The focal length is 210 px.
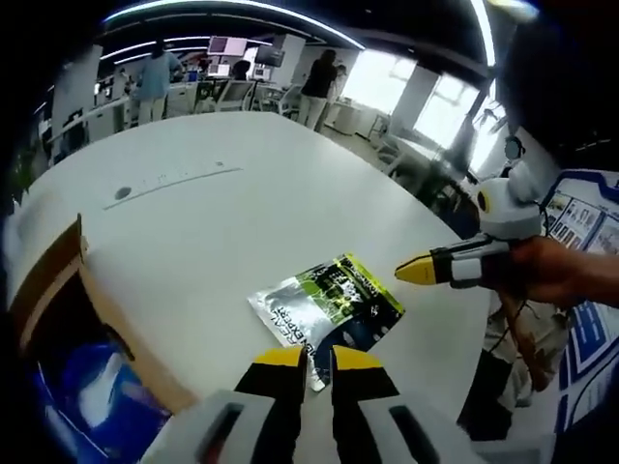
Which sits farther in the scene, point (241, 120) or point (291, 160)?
point (241, 120)

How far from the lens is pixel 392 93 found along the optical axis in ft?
9.971

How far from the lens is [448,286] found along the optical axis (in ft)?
1.043

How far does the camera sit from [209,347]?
0.152 m

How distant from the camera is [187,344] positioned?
0.145 metres

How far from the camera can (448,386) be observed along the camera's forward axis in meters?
0.181

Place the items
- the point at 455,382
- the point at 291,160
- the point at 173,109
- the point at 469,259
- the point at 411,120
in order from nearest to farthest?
the point at 469,259 < the point at 455,382 < the point at 291,160 < the point at 173,109 < the point at 411,120

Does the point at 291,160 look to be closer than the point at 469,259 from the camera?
No

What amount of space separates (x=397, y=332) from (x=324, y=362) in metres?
0.104

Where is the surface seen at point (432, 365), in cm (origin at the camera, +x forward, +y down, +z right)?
(20.0, 14.8, 14.7)

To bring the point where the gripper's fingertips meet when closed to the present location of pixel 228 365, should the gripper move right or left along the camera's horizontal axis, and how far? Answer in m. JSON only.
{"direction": "left", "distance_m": 0.076}

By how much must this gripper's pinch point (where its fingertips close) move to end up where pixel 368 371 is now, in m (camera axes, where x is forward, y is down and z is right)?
(-0.044, 0.005, 0.026)

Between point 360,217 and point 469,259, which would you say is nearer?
point 469,259

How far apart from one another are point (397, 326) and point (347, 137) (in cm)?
403.6

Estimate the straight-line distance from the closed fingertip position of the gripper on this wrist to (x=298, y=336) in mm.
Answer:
74

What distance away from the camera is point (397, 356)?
0.657 feet

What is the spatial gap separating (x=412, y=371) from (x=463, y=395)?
0.111 meters

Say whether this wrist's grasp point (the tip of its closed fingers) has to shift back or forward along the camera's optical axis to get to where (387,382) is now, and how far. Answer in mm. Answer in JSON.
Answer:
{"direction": "back", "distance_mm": 54}

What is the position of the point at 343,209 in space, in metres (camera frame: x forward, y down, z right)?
(0.372, -0.076, 0.048)

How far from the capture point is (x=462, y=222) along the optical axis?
127.7cm

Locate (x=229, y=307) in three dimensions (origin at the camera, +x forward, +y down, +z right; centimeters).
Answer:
(18.6, 5.8, -8.9)

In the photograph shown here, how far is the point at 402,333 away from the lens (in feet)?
0.734

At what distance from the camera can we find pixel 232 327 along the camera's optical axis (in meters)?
0.173

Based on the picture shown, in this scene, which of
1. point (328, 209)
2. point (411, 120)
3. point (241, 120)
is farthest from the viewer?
point (411, 120)

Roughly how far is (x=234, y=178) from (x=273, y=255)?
0.632 feet

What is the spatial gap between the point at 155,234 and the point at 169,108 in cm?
261.4

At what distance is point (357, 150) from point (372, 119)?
1.250 m
